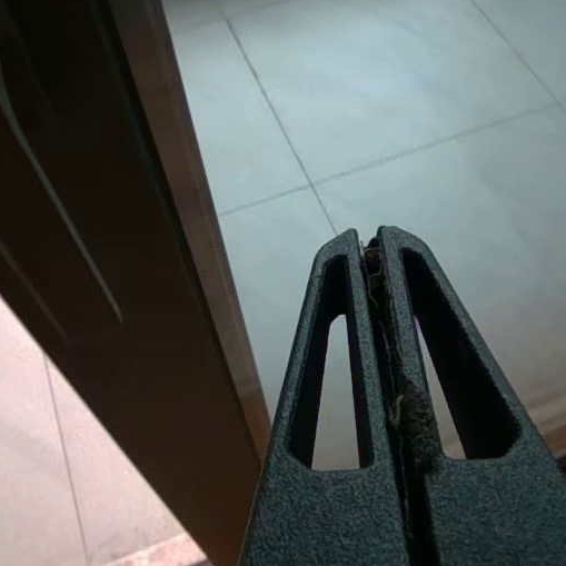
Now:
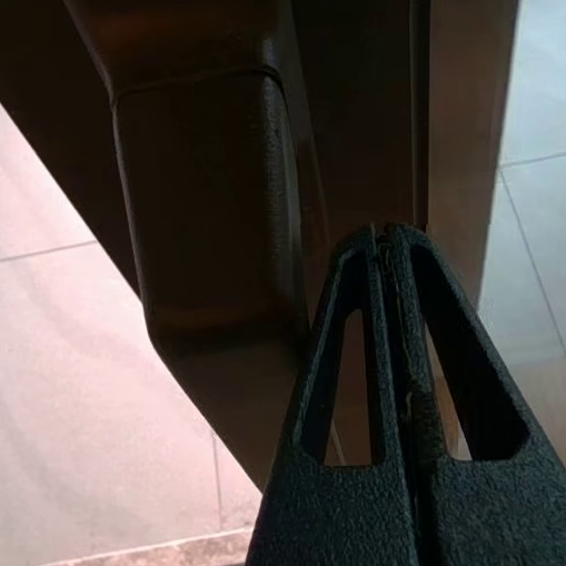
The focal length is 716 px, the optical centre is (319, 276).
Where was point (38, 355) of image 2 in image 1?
out of view
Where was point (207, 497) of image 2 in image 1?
[70, 540]
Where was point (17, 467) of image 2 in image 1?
out of view
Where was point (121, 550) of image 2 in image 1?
out of view
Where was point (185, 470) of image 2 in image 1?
[43, 519]
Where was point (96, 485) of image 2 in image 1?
out of view
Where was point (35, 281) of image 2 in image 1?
out of view
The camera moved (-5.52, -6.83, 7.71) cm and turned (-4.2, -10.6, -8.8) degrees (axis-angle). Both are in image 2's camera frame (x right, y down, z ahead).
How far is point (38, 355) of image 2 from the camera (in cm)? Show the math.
Same point in image 1: out of view, so can't triangulate
Estimated depth ≈ 130.2 cm
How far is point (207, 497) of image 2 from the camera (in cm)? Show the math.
Same point in image 1: (70, 540)
Lens distortion: small
Corrected for the turn = (70, 540) rotated by (4.2, 10.6, 8.8) degrees = (184, 443)
Shift in y = 443 - 497 = -54 px
Pixels from centre = 443 - 276 = 167 px
Depth = (focal length × move down - pixels from centre × move ahead) / shift = (716 × (-6.83) - 167 × 7.71) / (-54) = (-4890.28 - 1287.57) / (-54) = -6177.85 / (-54) = 114.4 cm
